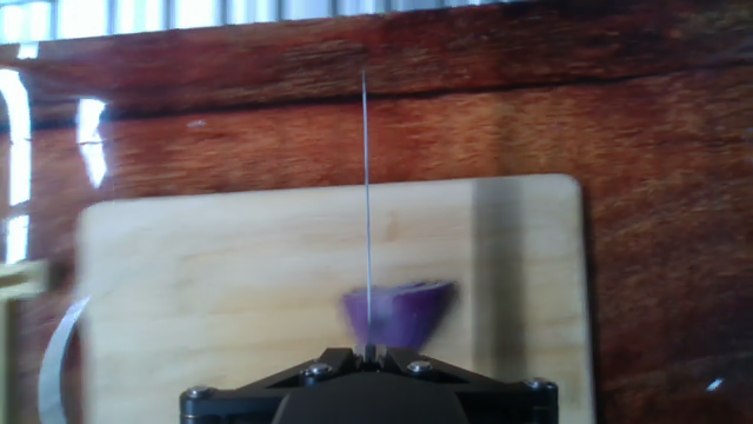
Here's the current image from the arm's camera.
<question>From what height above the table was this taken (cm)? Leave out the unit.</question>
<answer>38.1</answer>
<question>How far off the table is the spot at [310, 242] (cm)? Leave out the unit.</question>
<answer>1.7</answer>
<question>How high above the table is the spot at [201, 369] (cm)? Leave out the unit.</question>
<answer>1.8</answer>
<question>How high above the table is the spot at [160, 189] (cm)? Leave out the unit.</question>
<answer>0.0</answer>
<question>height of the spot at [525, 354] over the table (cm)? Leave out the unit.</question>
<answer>1.7</answer>
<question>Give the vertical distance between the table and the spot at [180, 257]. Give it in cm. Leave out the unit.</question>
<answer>1.8</answer>
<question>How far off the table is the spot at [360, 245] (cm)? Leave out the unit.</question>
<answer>1.7</answer>
